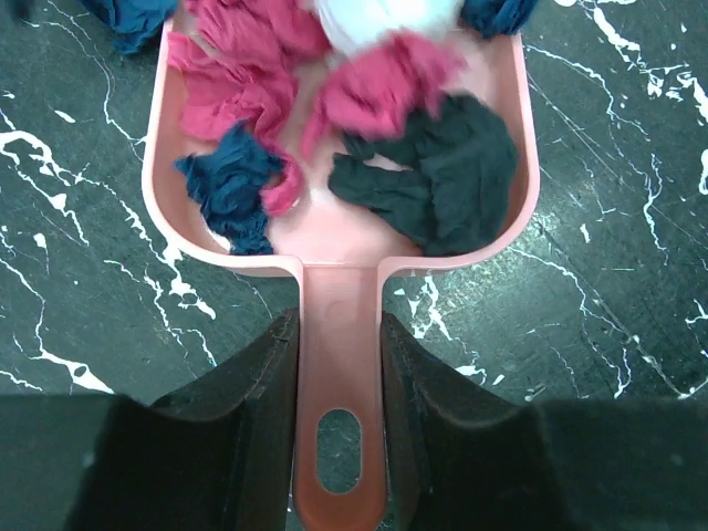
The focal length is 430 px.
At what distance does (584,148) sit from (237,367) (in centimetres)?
17.9

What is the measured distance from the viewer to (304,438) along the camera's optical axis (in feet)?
0.413

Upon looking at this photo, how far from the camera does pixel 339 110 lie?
16.3 centimetres

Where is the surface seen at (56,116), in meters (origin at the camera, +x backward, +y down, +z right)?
(-0.199, -0.071, -0.135)

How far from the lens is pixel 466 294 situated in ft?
0.653

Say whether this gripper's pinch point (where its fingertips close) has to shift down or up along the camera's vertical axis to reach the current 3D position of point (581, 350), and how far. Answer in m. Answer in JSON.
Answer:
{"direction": "down", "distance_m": 0.019}

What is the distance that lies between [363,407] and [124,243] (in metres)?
0.143

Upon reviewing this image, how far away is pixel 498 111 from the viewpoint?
17.2 cm

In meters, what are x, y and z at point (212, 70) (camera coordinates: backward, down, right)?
(-0.169, -0.078, -0.052)

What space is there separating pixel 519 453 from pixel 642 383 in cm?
20.9

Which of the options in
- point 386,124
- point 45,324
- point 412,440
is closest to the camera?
point 412,440

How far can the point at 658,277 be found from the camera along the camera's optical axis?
0.639 ft

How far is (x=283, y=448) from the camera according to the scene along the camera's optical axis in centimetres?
9.5

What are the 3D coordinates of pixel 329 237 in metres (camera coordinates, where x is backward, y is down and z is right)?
(-0.174, -0.013, -0.007)

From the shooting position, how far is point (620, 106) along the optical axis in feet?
0.620

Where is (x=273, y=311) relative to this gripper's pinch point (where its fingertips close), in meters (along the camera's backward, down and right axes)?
(-0.054, 0.002, -0.032)

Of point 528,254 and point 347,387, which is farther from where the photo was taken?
point 528,254

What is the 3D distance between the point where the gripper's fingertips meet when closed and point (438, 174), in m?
0.062

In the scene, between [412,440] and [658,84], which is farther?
[658,84]

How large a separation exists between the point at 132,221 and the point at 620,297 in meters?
0.228

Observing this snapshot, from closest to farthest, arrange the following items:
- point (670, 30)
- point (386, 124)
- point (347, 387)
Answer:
point (347, 387) → point (386, 124) → point (670, 30)

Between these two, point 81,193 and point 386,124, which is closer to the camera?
point 386,124

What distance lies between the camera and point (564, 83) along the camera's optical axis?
0.620ft

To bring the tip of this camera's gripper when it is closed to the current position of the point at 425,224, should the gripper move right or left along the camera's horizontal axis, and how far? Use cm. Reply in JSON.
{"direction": "right", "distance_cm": 3.1}

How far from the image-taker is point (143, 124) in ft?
0.650

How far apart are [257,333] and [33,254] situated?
0.114 m

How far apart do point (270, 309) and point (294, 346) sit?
0.298 feet
